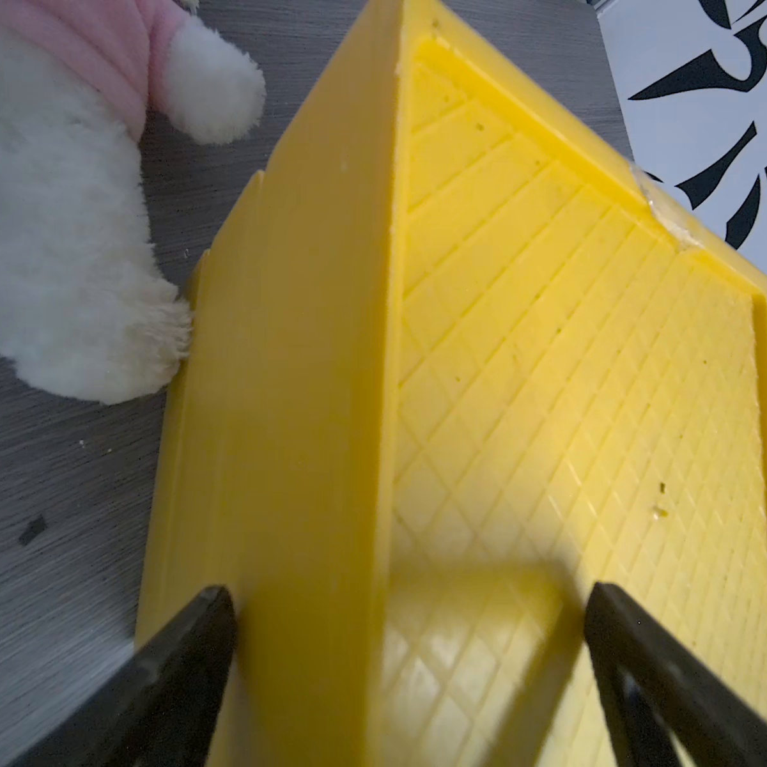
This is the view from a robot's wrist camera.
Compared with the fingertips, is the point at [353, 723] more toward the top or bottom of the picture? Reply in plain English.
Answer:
The point at [353, 723] is closer to the bottom edge than the fingertips.
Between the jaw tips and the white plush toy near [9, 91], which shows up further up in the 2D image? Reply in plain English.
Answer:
In the 2D image, the white plush toy near [9, 91] appears further up.
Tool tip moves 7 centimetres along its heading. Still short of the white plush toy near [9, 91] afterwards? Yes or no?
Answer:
Yes.
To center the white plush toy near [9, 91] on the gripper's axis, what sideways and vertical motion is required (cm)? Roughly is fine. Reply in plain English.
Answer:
It's 15 centimetres left and 10 centimetres up in the gripper's frame.
